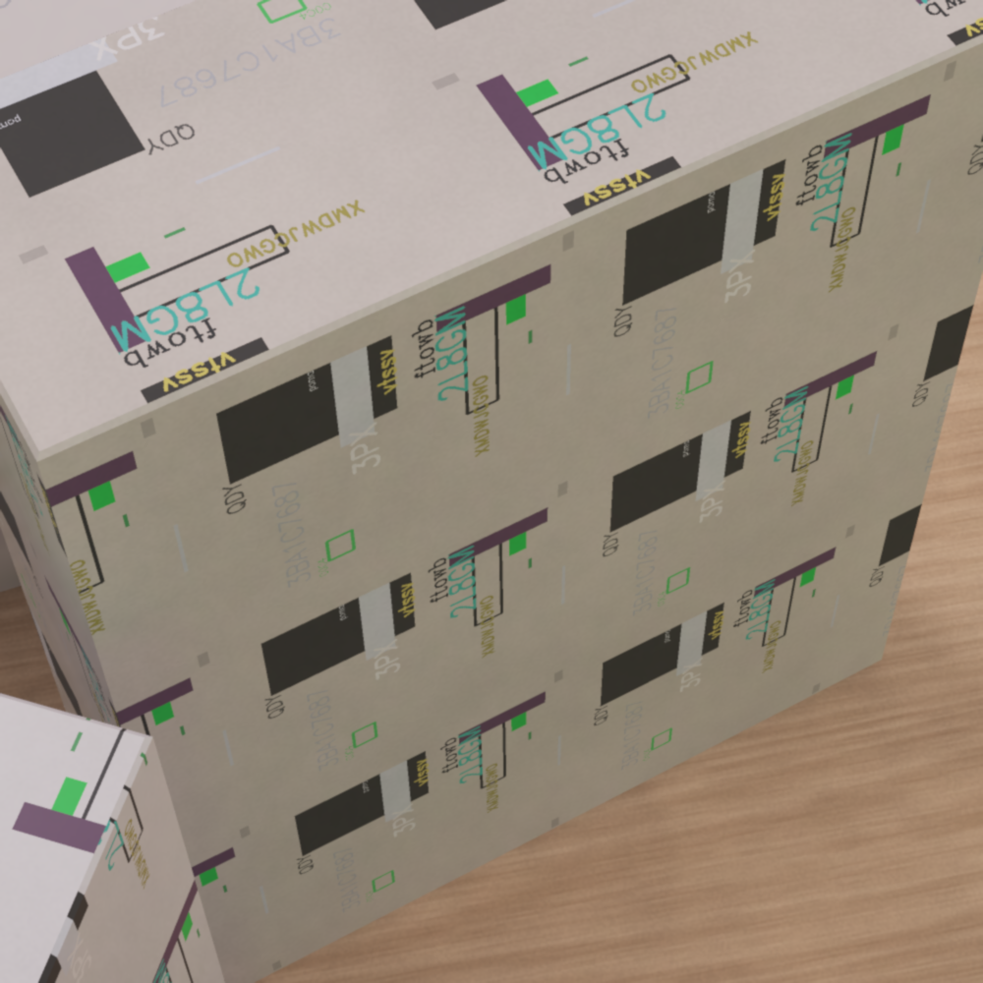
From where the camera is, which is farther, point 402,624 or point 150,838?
point 402,624

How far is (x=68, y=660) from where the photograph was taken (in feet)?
1.364

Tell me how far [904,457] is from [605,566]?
0.066m

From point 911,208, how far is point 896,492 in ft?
0.301

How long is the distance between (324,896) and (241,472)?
151 mm

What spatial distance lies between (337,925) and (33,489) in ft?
0.566

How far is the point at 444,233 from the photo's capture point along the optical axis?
1.071ft

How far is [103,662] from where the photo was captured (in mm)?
354

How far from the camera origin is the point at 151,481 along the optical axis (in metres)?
0.325

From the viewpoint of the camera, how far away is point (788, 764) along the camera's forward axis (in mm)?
502

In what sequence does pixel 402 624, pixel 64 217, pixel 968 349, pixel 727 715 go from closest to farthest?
pixel 64 217 → pixel 402 624 → pixel 727 715 → pixel 968 349

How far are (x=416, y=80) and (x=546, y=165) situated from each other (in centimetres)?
2.4

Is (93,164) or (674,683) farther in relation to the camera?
(674,683)

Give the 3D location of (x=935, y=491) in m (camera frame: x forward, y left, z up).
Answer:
(0.538, -0.100, 0.000)

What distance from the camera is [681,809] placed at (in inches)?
19.56

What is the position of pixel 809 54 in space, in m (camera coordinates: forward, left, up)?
(0.343, -0.046, 0.063)

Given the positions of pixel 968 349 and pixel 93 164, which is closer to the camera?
pixel 93 164

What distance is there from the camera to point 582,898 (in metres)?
0.486

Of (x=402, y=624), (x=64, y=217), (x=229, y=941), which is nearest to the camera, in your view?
(x=64, y=217)

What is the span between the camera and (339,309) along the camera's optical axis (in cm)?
32.0

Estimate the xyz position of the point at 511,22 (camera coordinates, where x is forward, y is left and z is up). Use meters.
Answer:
(0.347, -0.003, 0.068)

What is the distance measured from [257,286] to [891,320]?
12.3 cm

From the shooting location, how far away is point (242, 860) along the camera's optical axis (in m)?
0.431
